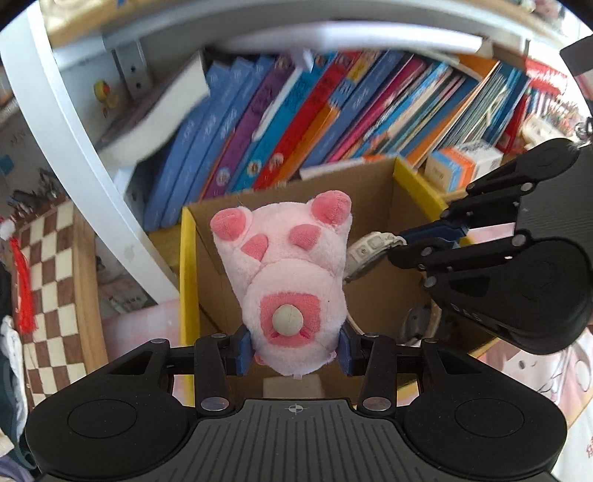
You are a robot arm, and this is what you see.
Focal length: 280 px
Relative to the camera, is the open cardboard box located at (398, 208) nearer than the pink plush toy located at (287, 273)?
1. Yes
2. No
2

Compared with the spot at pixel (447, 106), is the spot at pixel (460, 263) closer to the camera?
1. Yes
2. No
1

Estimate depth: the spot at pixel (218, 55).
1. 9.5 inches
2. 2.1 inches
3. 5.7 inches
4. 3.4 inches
1

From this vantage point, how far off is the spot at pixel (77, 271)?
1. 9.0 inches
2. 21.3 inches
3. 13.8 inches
1

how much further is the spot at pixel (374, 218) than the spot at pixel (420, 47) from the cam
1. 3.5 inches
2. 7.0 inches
2

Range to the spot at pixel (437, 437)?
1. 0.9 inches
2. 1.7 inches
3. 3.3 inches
2

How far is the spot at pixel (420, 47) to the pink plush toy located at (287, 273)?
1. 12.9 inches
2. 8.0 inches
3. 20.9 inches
2

